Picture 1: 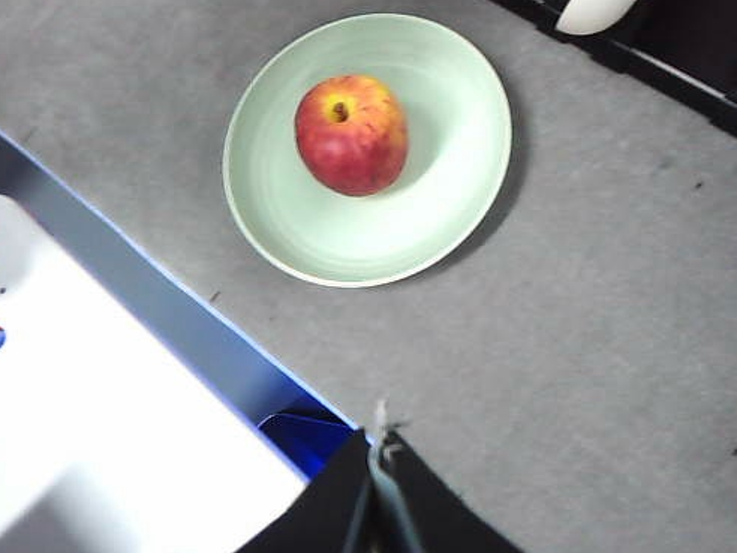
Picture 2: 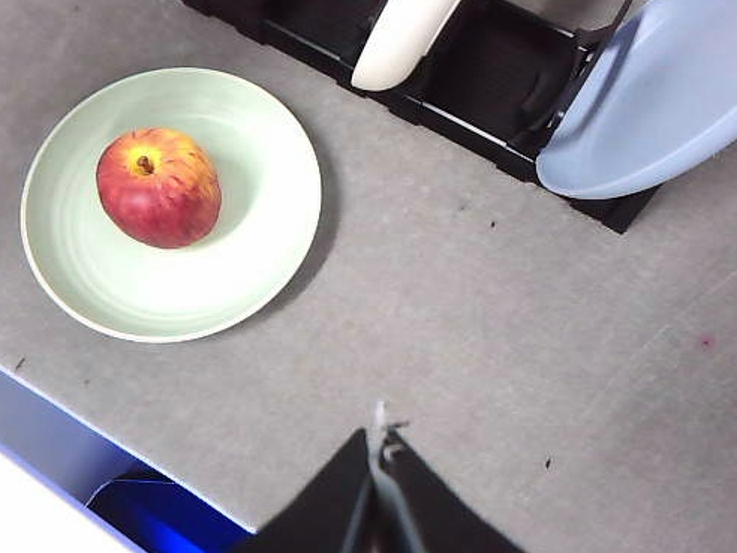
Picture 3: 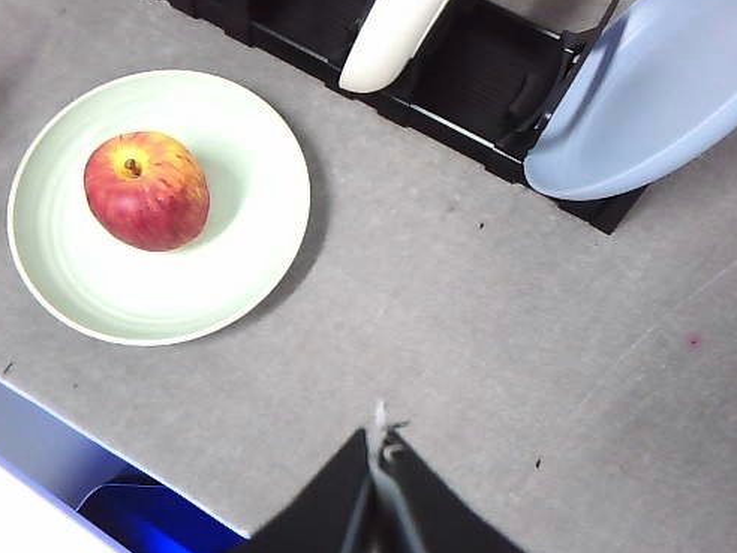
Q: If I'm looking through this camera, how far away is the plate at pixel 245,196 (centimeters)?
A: 47 cm
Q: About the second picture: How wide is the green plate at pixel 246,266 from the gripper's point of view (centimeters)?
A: 19 cm
